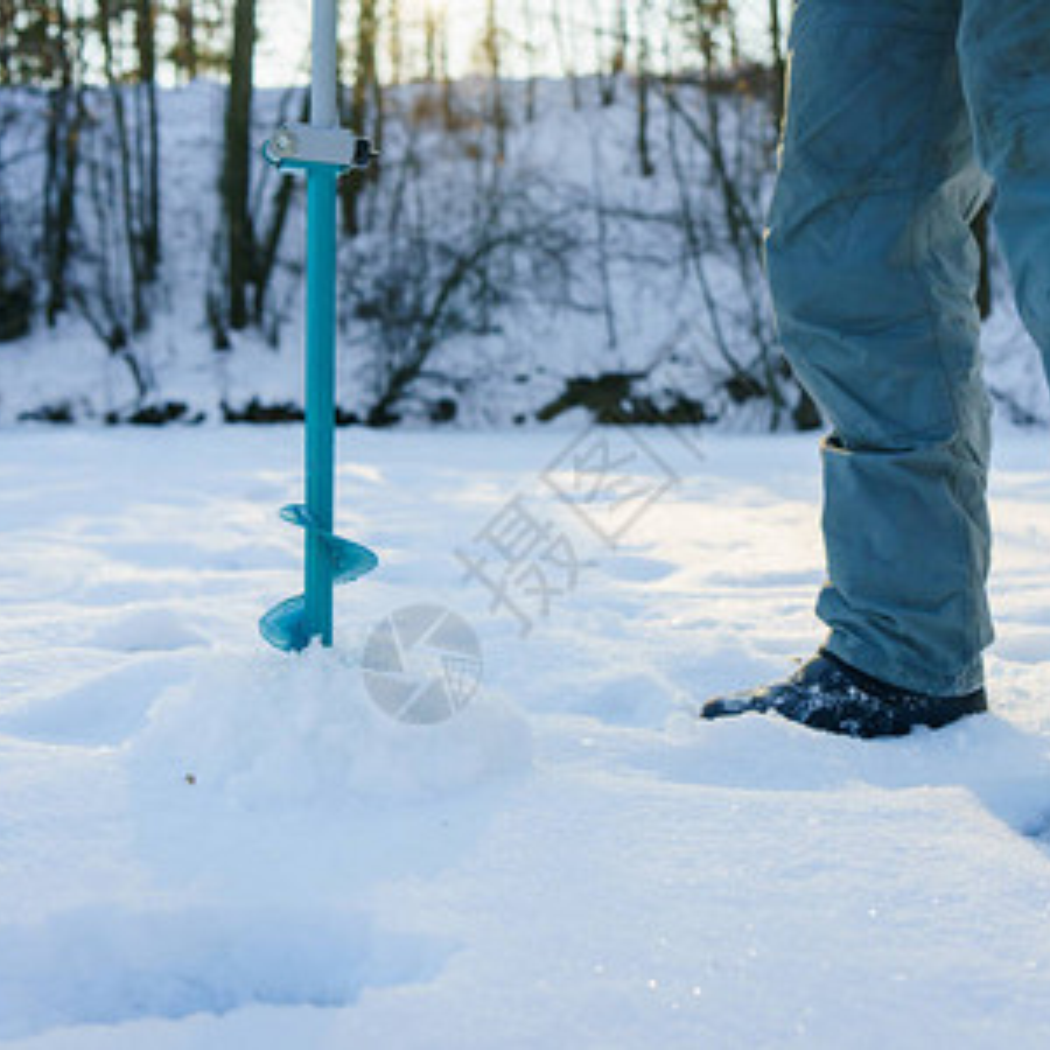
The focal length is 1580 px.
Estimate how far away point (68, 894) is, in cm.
130.8
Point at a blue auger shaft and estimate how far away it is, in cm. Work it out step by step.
Pixel: (320, 393)
Edges: (320, 638), (323, 166)
Size in pixels = sqrt((323 - 320)**2 + (638 - 166)**2) = 472 px
Physical size ~ 47.6 cm
Distance from the camera = focal length * physical size / size in pixels = 1580 * 47.6 / 472 = 159.3 cm
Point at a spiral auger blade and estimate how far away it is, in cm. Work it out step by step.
Pixel: (334, 568)
Edges: (288, 649), (334, 533)
Size in pixels = sqrt((334 - 288)**2 + (649 - 533)**2) = 125 px
Physical size ~ 12.9 cm
Distance from the camera = focal length * physical size / size in pixels = 1580 * 12.9 / 125 = 163.1 cm
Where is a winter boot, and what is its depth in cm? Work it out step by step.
Pixel: (845, 701)
Edges: (701, 708), (981, 708)
Size in pixels = 981 - 701 = 280 px
Physical size ~ 32.2 cm
Distance from the camera = focal length * physical size / size in pixels = 1580 * 32.2 / 280 = 181.7 cm
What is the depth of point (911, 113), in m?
1.771
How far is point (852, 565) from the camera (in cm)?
185.4
